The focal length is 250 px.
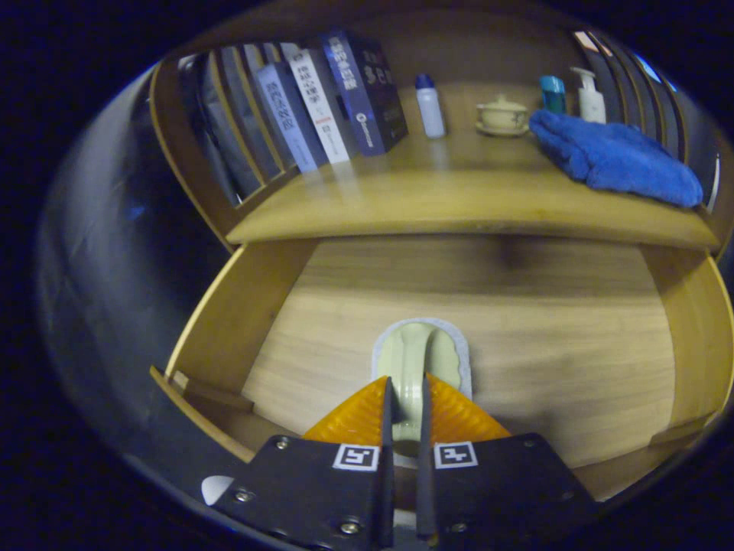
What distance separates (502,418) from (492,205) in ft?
0.638

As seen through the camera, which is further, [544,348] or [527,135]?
[527,135]

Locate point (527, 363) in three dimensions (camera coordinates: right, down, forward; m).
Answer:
(0.137, 0.088, 0.172)

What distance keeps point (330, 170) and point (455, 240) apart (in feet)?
0.681

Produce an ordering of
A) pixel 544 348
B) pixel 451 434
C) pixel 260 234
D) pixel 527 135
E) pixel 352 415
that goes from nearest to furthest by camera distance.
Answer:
pixel 451 434
pixel 352 415
pixel 544 348
pixel 260 234
pixel 527 135

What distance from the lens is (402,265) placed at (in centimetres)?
30.6

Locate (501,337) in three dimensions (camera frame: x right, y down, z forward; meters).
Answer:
(0.121, 0.065, 0.200)

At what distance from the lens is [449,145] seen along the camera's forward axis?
0.963ft

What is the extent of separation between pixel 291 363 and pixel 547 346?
26.2 cm

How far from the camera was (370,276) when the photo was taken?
309 mm

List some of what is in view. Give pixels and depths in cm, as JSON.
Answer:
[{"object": "cup", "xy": [419, 360], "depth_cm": 13.8}]

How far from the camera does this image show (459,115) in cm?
34.2

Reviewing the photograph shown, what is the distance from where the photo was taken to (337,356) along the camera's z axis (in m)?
0.243

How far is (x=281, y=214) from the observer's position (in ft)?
0.839

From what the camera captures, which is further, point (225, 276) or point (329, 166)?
point (329, 166)

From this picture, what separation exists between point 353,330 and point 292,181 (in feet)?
0.852

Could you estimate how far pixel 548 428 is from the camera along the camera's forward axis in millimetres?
123

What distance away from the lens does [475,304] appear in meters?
0.234
